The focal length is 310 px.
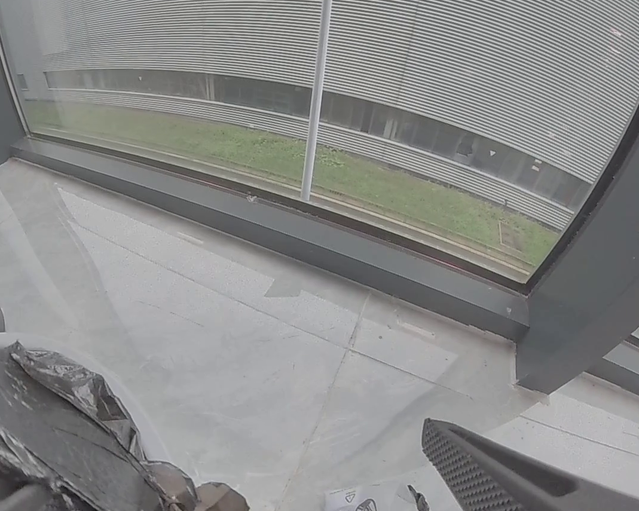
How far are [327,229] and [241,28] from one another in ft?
1.13

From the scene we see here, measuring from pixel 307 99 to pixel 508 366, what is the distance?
0.51 m

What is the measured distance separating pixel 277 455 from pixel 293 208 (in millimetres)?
392

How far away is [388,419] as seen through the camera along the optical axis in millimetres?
360

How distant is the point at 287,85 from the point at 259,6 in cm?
12.2

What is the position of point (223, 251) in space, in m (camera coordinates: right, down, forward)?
(-0.165, -0.008, 0.515)

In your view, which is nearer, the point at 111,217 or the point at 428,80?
the point at 428,80

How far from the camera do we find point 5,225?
1.518 feet

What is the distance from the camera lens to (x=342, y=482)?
0.30 metres

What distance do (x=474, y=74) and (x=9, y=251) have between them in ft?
2.69

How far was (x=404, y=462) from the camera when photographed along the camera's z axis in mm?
324

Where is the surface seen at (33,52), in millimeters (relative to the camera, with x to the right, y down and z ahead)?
(-695, -535, 489)

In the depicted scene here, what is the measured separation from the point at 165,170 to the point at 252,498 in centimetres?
60.4

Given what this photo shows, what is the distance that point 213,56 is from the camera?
42.3 cm

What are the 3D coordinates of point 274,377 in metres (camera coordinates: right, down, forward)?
(-0.055, 0.156, 0.374)

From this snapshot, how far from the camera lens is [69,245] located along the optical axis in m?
0.46

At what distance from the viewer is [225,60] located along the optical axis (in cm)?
42.3

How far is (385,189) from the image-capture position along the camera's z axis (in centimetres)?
47.7

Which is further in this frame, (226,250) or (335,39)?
(226,250)

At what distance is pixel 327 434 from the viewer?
33.6 centimetres
